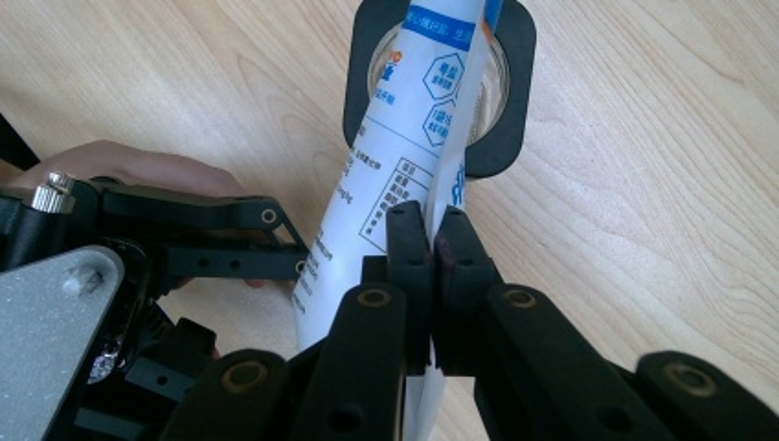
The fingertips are 13.2 cm off the table.
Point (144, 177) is 8.2 cm above the table.
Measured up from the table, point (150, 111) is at 0.0 cm.
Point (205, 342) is 7.5 cm above the table.
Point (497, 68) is 7.7 cm above the table.
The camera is 24.4 cm above the table.
